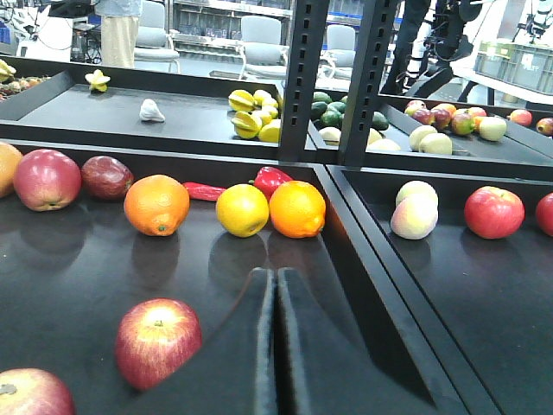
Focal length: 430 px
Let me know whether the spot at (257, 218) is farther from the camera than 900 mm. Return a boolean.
False
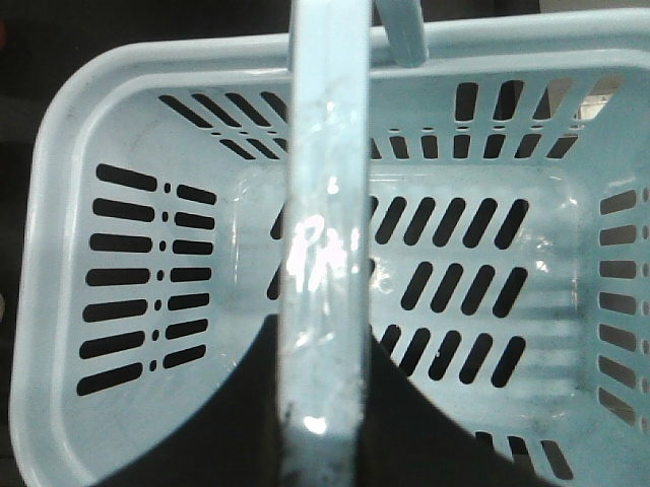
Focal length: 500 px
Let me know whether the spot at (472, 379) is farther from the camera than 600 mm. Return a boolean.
False
